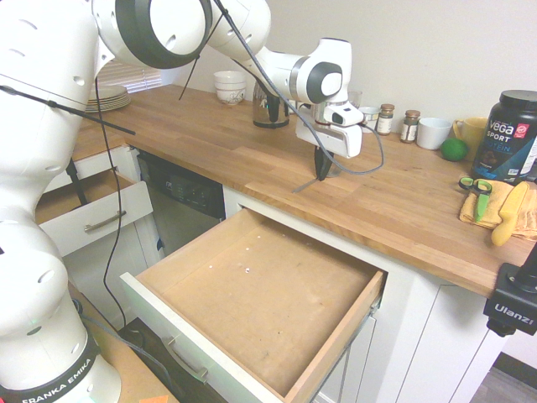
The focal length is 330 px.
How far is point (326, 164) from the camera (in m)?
0.86
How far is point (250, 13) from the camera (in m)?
0.47
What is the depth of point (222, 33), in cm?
47.3
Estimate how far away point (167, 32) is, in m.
0.34
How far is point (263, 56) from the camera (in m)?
0.68
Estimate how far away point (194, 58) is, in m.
0.38
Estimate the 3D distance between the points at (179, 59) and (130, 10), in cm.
6.4
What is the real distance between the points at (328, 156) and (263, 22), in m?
0.42
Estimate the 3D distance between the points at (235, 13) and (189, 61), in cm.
13.1
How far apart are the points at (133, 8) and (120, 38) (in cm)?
4.7
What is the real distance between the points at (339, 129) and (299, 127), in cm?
14.6
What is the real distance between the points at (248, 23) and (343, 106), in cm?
35.7
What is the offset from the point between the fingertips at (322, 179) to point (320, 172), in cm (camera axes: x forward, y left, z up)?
-1.5, 0.9, 1.7
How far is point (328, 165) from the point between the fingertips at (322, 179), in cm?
4.9
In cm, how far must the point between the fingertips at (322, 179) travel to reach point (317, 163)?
4.9
